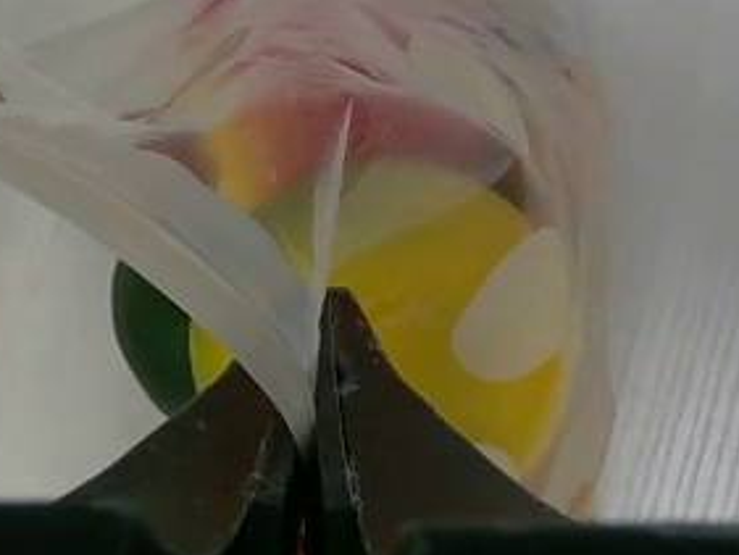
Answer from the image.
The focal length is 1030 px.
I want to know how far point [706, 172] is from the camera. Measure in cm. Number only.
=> 33.0
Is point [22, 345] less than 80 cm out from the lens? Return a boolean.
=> true
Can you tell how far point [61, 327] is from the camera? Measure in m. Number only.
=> 0.354
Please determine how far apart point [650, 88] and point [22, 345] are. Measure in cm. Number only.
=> 22.8
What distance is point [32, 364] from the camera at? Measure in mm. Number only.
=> 355
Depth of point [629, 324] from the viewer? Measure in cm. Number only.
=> 33.3
